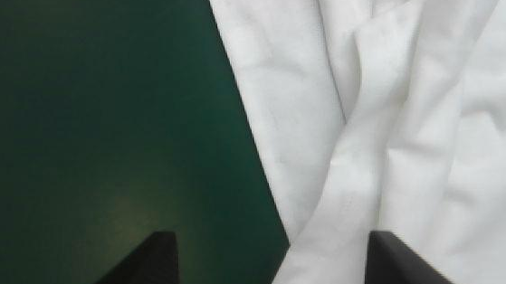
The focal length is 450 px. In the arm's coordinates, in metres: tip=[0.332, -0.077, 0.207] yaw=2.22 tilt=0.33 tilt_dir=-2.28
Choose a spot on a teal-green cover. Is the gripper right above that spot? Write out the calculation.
Teal-green cover: at (94, 85)
Where the gripper would land: (289, 193)
Error right in the image ≈ -0.107 m
Error up in the image ≈ 0.062 m
Image right, in the arm's axes = (cos(yaw), sin(yaw)) = (cos(2.22), sin(2.22)) = (-0.605, 0.797)
Image up, in the arm's axes = (-sin(yaw), cos(yaw)) = (-0.797, -0.605)
Move = error right · image right + error up · image up = -0.107 · (-0.605, 0.797) + 0.062 · (-0.797, -0.605) = (0.015, -0.123) m
Goal = tip + move = (0.332, -0.077) + (0.015, -0.123) = (0.347, -0.200) m
Length of the move = √(0.015² + (-0.123)²) = 0.124 m
Lined up (within 0.02 m)? 0.124 ≥ 0.02, so no
